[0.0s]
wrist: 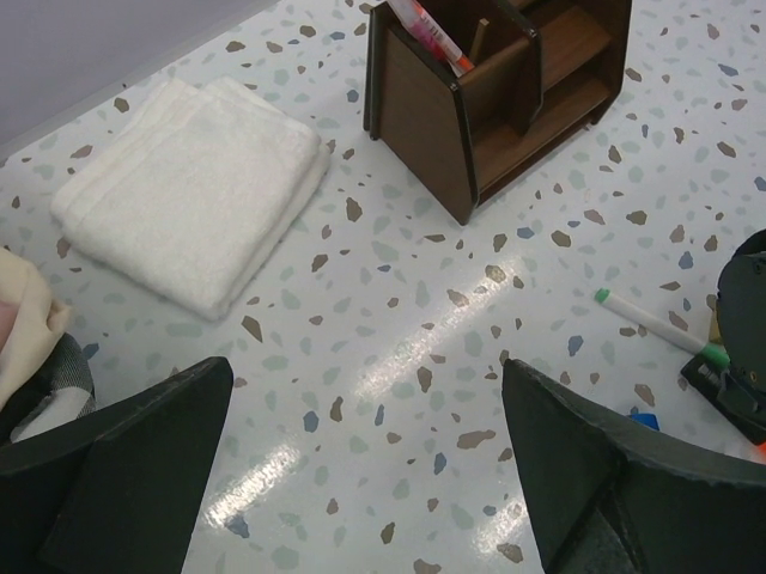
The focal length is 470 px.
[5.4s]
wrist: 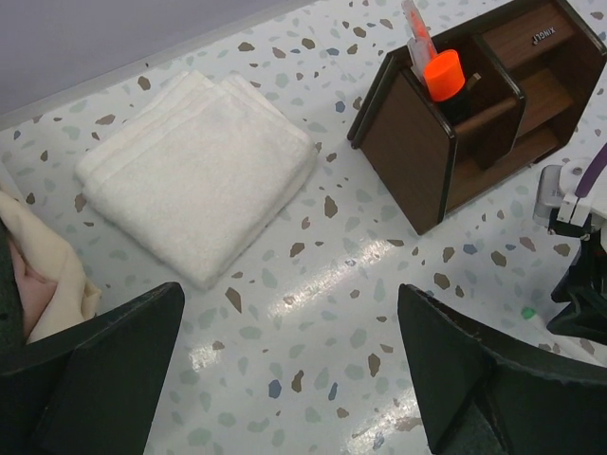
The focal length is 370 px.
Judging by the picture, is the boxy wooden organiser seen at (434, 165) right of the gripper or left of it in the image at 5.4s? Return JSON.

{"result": "right"}

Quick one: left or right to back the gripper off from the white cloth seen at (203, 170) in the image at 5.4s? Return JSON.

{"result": "right"}

